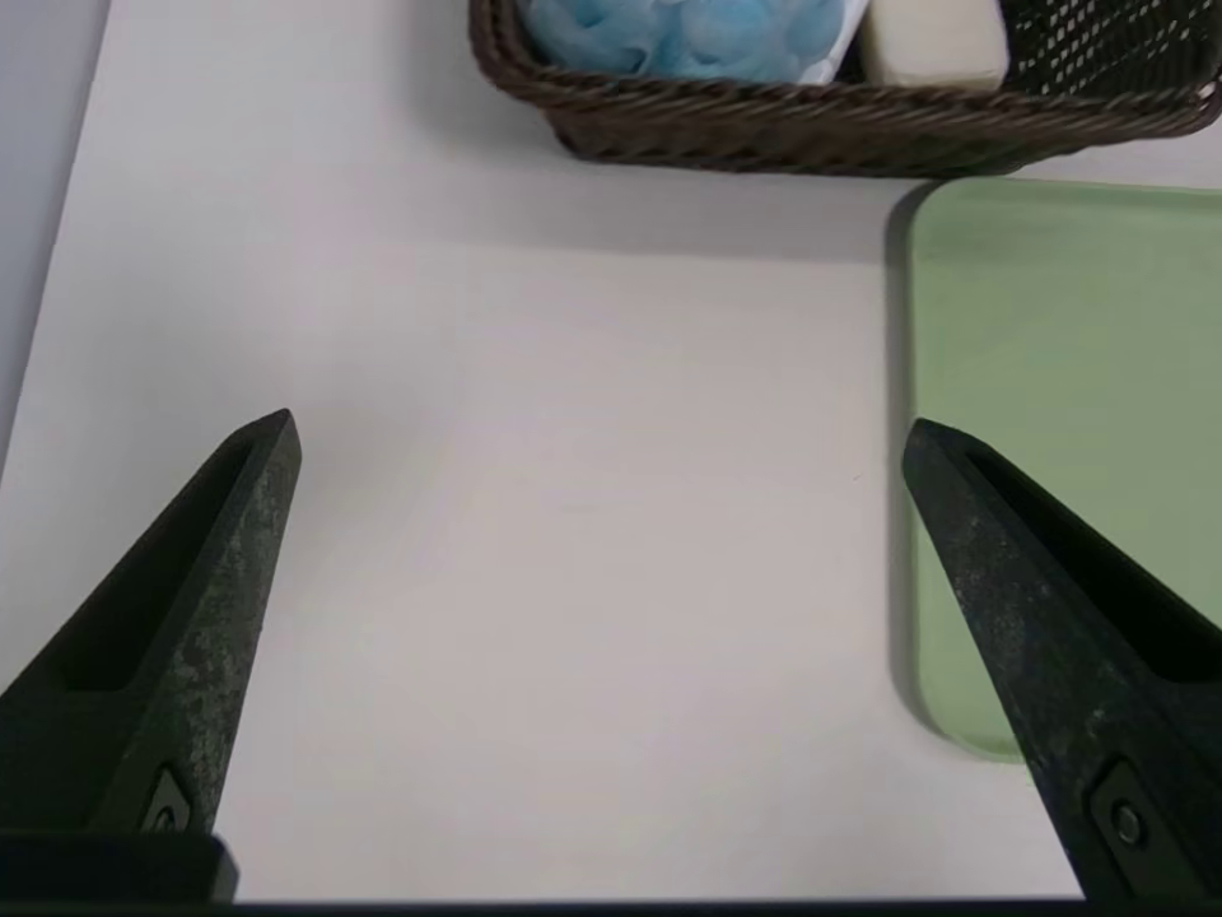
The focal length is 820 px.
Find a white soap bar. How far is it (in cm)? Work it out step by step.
Location: (929, 40)
Edge pixels: (862, 45), (1007, 45)
Size in pixels = 1007 - 862 = 145 px
Physical size ~ 6.4 cm
Depth = focal length * physical size / size in pixels = 820 * 6.4 / 145 = 36.2 cm
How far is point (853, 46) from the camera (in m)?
0.405
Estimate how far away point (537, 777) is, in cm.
35.0
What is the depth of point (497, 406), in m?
0.389
